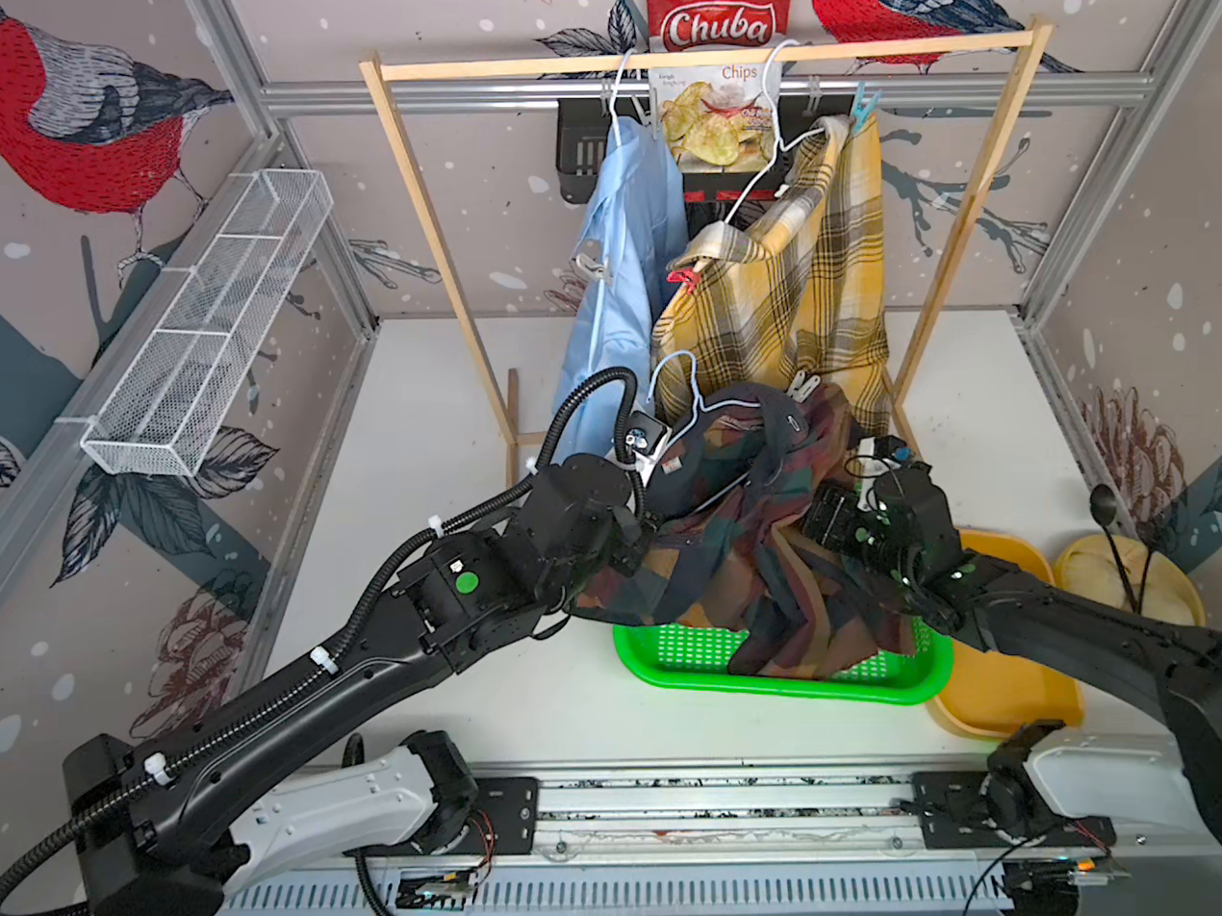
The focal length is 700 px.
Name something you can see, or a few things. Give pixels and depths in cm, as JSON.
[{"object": "black spoon in bowl", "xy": [1104, 498], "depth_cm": 90.3}, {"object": "red Chuba chips bag", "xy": [714, 119], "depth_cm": 87.6}, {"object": "white hanger of yellow shirt", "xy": [811, 134], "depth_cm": 73.1}, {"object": "white wire mesh basket", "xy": [173, 401], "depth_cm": 72.1}, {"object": "teal clothespin", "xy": [863, 111], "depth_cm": 79.0}, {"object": "red clothespin", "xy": [691, 278], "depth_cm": 69.5}]
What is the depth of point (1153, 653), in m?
0.48
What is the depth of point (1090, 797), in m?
0.58
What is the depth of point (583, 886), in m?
0.71
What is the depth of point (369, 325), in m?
1.26
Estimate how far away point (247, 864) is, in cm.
47.2
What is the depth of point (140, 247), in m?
0.76
